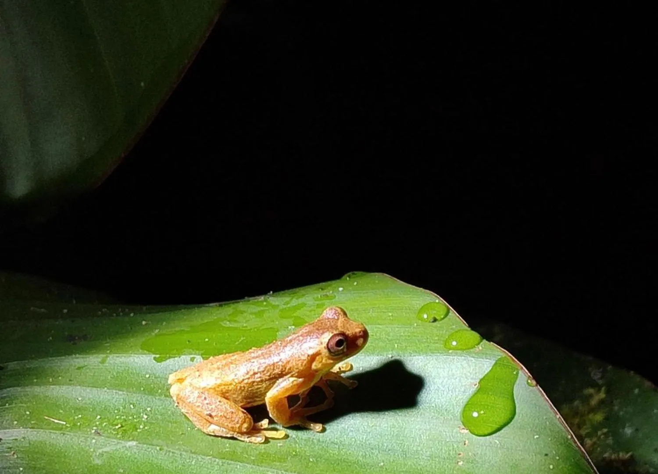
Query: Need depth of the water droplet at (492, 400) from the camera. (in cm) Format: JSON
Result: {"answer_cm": 10.3}
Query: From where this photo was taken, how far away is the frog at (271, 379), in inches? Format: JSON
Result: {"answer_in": 4.7}
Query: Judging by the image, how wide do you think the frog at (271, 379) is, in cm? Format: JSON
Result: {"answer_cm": 1.2}
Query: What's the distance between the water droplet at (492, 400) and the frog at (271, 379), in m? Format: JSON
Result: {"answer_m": 0.030}
